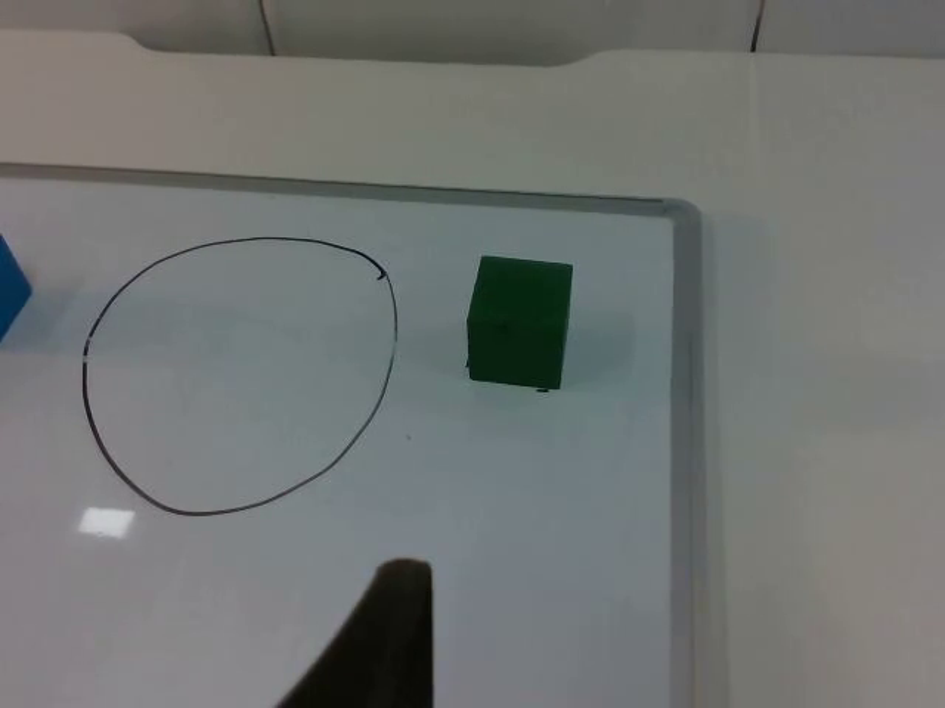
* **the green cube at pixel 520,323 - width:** 5.0 centimeters
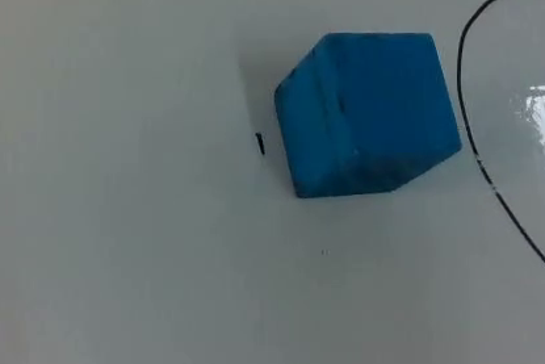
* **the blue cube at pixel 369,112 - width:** 7.2 centimeters
